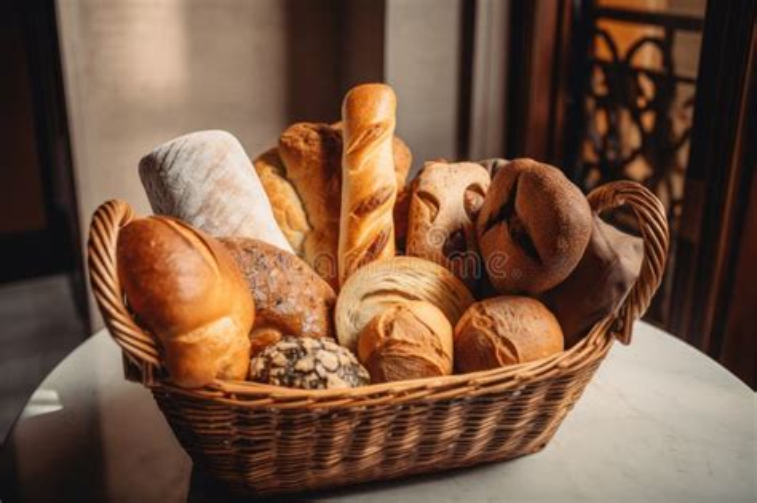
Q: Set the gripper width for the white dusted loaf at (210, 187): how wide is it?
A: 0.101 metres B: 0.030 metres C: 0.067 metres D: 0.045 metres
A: A
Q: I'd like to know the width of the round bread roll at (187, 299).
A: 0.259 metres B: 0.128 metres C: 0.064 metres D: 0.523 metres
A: B
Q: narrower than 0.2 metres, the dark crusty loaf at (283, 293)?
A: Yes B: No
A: A
